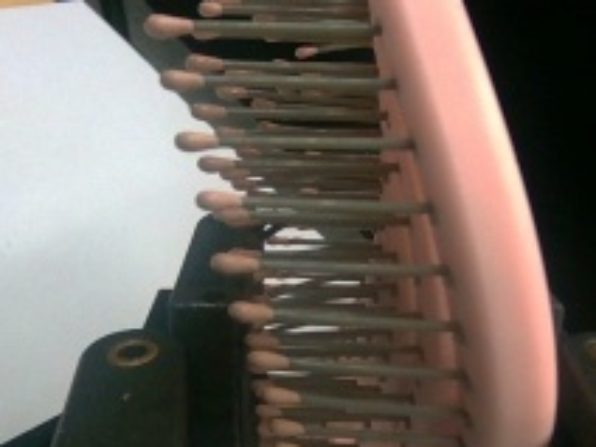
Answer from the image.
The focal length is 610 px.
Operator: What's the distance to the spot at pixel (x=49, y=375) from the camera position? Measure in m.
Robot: 0.271 meters.
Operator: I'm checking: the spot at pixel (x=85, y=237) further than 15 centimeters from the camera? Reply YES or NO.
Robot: YES.
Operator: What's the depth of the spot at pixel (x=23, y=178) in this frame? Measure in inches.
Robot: 13.2 inches.
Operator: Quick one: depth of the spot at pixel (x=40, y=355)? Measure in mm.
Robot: 275 millimeters.
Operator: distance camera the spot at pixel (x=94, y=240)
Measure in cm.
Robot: 33.3 centimeters.
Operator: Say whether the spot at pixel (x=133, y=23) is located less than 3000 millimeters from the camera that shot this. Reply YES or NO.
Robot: YES.
